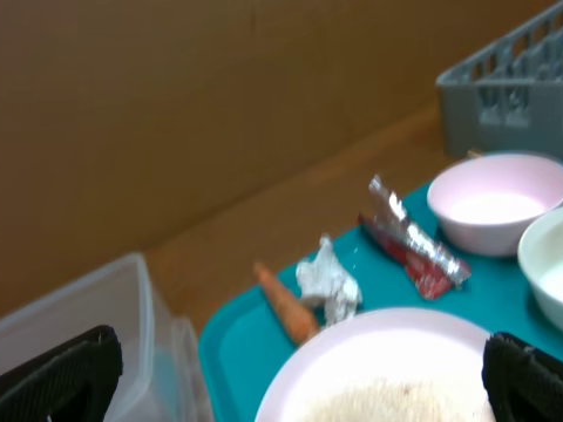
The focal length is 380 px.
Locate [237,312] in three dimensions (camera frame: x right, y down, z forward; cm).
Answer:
(-4.5, 10.4, 39.4)

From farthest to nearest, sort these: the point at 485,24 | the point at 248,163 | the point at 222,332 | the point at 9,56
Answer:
1. the point at 485,24
2. the point at 248,163
3. the point at 9,56
4. the point at 222,332

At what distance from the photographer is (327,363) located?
0.297 m

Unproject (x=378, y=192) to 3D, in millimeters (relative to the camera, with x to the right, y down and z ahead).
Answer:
(96, -18, 373)

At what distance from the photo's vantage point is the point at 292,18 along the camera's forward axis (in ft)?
1.870

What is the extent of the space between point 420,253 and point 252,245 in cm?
24.4

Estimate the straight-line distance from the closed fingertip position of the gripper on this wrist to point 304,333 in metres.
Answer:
0.233

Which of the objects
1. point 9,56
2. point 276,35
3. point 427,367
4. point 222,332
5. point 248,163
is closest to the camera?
point 427,367

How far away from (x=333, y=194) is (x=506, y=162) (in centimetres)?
23.6

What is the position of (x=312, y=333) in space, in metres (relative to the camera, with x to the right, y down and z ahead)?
(0.026, 0.102, 0.316)

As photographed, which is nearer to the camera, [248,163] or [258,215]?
[258,215]

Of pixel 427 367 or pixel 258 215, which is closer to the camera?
pixel 427 367

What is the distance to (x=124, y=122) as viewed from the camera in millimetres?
550

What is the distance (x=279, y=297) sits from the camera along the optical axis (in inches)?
13.96

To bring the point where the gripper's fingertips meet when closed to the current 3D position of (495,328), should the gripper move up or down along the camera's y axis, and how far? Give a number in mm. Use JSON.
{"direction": "down", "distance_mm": 54}

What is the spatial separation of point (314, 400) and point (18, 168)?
0.497m

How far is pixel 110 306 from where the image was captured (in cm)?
37.7

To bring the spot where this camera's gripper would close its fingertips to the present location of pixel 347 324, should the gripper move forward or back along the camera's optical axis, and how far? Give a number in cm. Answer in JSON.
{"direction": "forward", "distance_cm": 21.1}

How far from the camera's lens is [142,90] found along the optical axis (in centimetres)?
54.3

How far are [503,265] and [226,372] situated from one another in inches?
10.28

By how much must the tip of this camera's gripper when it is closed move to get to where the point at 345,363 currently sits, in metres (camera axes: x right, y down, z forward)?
(0.045, 0.085, 0.198)

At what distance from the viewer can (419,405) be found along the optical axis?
244 millimetres

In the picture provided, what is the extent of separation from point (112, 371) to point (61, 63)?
528 mm

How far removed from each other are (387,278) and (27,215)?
1.653ft

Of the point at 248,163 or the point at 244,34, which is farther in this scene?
the point at 248,163

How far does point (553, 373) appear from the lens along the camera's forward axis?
68 millimetres

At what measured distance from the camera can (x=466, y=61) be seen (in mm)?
515
